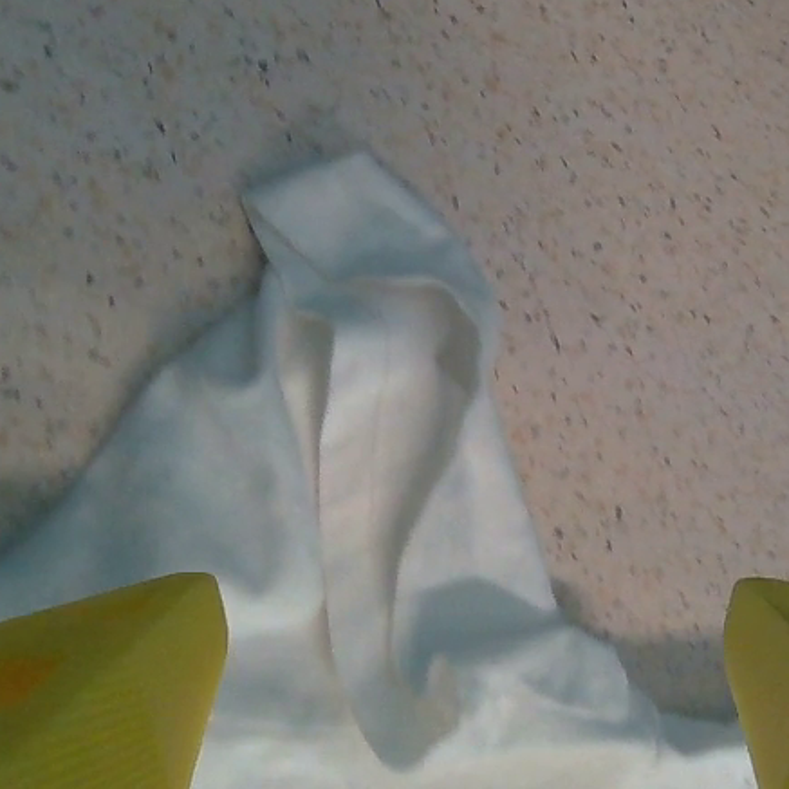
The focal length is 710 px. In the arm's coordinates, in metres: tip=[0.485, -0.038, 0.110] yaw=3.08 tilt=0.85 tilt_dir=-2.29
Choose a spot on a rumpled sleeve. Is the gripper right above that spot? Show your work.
Rumpled sleeve: pixel (374, 501)
Going straight down, the gripper lands at: (253, 546)
Gap right in the image ≈ 0.032 m
Gap up in the image ≈ 0.010 m
Image right, in the arm's axes = (cos(yaw), sin(yaw)) = (cos(3.08), sin(3.08)) = (-0.998, 0.062)
Image up, in the arm's axes = (-sin(yaw), cos(yaw)) = (-0.062, -0.998)
Move = gap right × image right + gap up × image up = 0.032 × (-0.998, 0.062) + 0.010 × (-0.062, -0.998) = (-0.033, -0.008) m
New position = tip + move = (0.485, -0.038) + (-0.033, -0.008) = (0.452, -0.046) m
Distance to move = √((-0.033)² + (-0.008)²) = 0.034 m
Lined up (within 0.02 m)? 0.034 ≥ 0.02, so no
